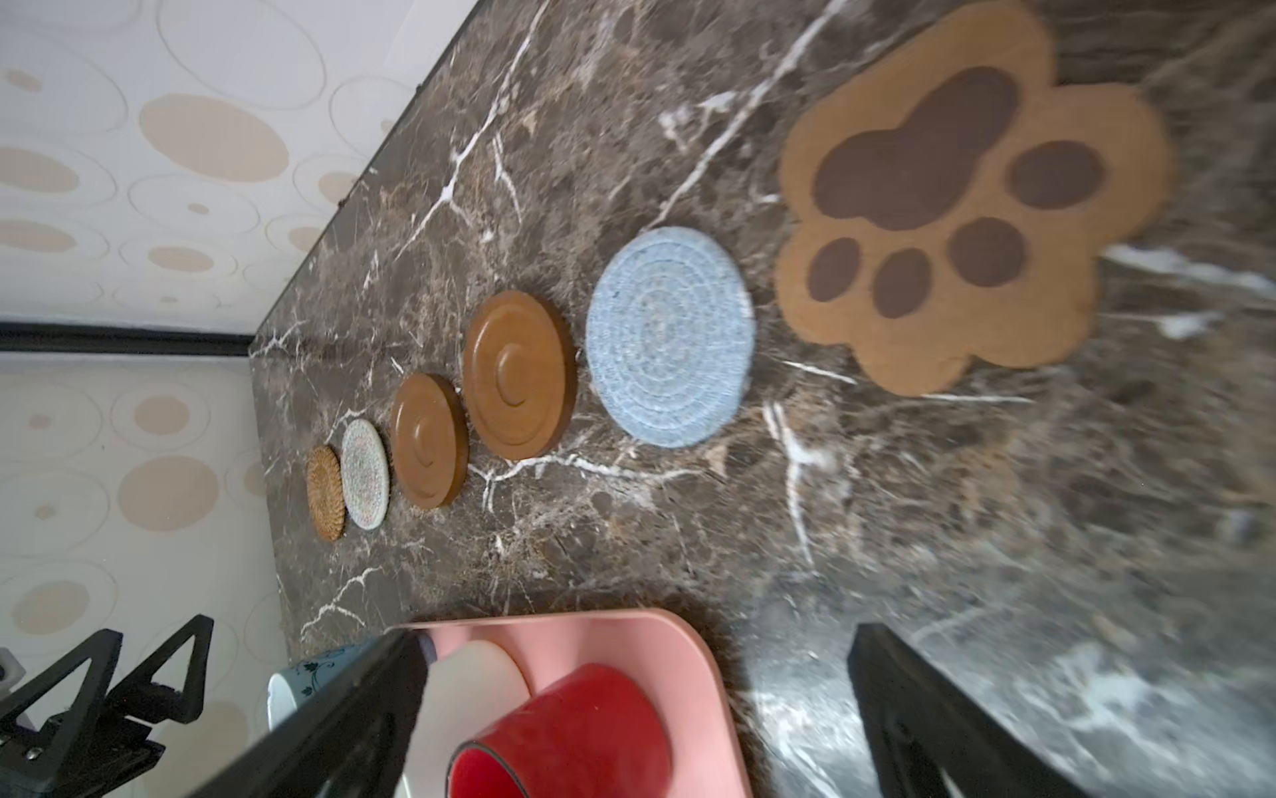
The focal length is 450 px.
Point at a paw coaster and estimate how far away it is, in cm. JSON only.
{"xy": [963, 175], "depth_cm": 16.0}
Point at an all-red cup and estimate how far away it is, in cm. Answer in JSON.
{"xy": [582, 743], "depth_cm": 21.5}
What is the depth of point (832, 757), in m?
0.198
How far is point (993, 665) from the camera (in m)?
0.163
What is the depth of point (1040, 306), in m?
0.147
